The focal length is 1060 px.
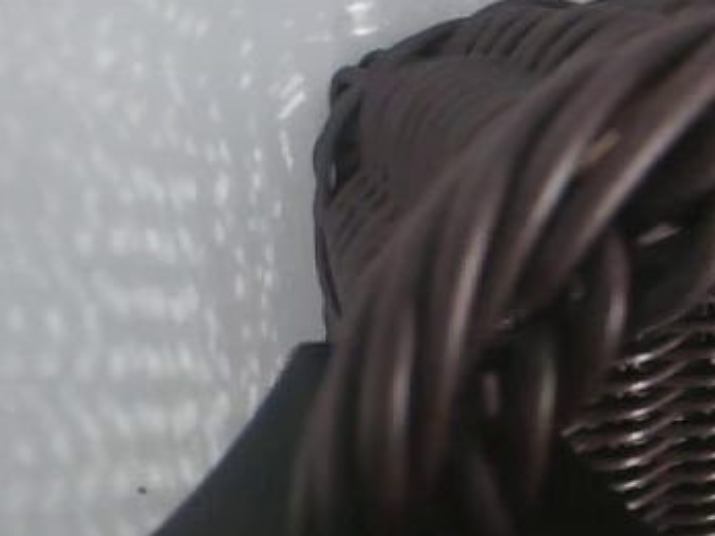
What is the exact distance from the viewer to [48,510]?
0.177 m

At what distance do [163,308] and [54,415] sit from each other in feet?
0.076

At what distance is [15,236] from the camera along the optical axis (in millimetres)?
156

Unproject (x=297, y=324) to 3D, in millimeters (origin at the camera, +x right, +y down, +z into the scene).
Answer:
(-10, 9, 180)

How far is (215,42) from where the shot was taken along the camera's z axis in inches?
6.10

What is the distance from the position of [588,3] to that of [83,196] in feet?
0.267

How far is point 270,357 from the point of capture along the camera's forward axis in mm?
181

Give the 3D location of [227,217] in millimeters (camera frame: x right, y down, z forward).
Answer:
(-20, -8, 167)

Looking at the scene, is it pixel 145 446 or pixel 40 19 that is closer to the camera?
pixel 40 19

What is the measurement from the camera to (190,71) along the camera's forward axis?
15.5 centimetres

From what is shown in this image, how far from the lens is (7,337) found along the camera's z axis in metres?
0.163

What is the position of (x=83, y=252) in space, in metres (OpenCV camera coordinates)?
(-0.041, -0.002, 0.161)

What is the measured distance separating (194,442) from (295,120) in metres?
0.057

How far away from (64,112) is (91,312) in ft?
0.105

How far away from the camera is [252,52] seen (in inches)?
6.21

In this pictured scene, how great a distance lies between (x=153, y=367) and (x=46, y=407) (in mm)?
17

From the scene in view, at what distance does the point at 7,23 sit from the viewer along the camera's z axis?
0.144m

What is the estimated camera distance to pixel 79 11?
14.6cm

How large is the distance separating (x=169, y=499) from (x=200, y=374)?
2.4 centimetres
